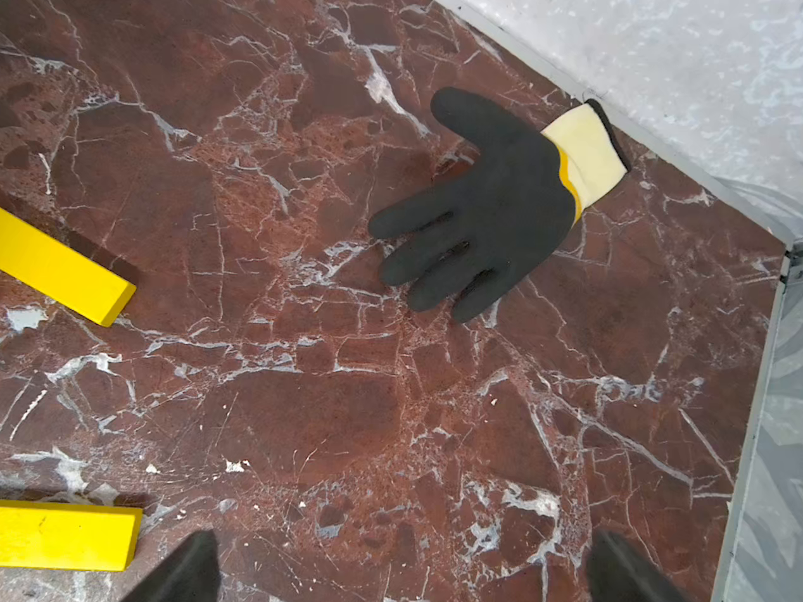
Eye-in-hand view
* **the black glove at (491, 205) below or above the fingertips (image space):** Above.
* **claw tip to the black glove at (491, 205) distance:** 0.280 m.
